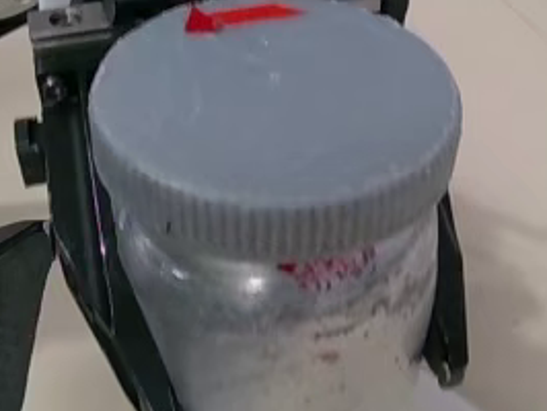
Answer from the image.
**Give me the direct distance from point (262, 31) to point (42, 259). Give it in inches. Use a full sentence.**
The actual distance between point (262, 31) and point (42, 259) is close to 1.7 in.

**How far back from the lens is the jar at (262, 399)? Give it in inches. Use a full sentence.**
The distance from the camera to the jar at (262, 399) is 4.7 in.

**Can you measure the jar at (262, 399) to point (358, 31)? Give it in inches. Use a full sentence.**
In the real scene, the jar at (262, 399) and point (358, 31) are separated by 2.2 in, point to point.

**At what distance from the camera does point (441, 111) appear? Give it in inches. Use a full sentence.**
From the lens, point (441, 111) is about 4.0 in away.

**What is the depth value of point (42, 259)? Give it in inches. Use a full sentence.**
Along the camera's viewing axis, point (42, 259) is 3.9 in out.

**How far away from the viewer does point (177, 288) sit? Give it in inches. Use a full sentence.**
In this image, the depth of point (177, 288) is roughly 4.3 in.

